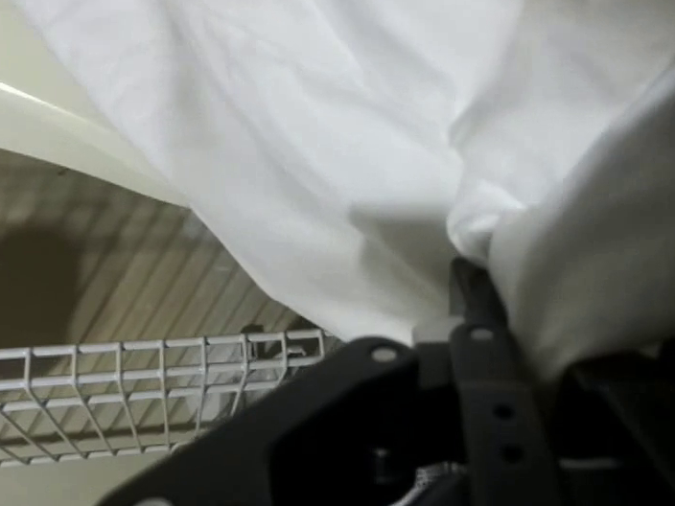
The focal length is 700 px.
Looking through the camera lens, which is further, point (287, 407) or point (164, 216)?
point (164, 216)

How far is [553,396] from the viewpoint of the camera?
0.407ft

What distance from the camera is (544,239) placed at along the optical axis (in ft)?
0.418

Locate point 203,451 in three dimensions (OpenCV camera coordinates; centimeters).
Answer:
(-1.8, 2.7, 9.9)

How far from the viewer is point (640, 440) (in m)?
0.092

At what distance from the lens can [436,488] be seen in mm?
95

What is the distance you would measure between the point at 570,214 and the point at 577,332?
0.021m

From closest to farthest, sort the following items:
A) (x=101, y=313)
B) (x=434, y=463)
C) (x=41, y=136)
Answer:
(x=434, y=463)
(x=41, y=136)
(x=101, y=313)

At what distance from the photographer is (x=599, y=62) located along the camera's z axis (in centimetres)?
12.3

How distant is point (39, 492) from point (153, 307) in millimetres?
205

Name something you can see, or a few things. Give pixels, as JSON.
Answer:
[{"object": "wire shelf", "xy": [36, 353]}]

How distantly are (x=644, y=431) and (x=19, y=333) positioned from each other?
73.3cm

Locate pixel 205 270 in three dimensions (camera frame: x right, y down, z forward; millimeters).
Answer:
(-148, 20, 804)

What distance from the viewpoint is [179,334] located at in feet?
2.528

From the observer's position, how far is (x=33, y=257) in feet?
2.479

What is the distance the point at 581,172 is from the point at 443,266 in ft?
0.144

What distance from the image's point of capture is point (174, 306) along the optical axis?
2.555ft

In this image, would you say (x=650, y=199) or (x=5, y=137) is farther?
(x=5, y=137)
